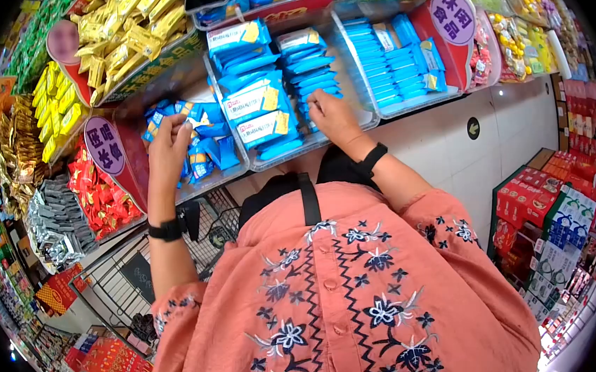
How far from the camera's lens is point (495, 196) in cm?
151.7

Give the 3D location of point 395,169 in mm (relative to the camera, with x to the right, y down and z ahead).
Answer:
(170, -29, 348)

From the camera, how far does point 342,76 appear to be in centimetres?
53.4

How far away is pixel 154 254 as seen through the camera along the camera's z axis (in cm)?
29.0

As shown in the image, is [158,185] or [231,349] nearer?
[231,349]

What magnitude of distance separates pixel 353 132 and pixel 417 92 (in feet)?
1.031

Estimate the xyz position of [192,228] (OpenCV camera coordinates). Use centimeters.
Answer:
(-18.9, 7.7, 35.0)

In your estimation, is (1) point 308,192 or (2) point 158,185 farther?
(1) point 308,192

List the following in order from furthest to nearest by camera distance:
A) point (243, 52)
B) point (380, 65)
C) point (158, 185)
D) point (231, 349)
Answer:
1. point (380, 65)
2. point (243, 52)
3. point (158, 185)
4. point (231, 349)

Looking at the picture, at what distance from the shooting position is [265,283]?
215 mm

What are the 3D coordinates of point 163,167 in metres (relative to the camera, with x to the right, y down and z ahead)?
(-0.208, -0.030, 0.288)

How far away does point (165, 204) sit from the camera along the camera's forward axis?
0.964 feet

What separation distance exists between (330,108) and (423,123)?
1242 mm

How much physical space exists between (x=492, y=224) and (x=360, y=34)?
2.378m

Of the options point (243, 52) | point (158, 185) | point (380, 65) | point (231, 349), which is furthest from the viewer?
point (380, 65)

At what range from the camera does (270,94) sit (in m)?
0.366

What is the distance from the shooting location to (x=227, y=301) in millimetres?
194

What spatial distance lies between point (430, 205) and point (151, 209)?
434 mm

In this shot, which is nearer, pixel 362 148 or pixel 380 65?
pixel 362 148

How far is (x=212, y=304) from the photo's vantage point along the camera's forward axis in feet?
0.621

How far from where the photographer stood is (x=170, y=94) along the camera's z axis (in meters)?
0.490

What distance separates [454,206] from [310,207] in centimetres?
23.3

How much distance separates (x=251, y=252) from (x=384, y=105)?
48.0 cm
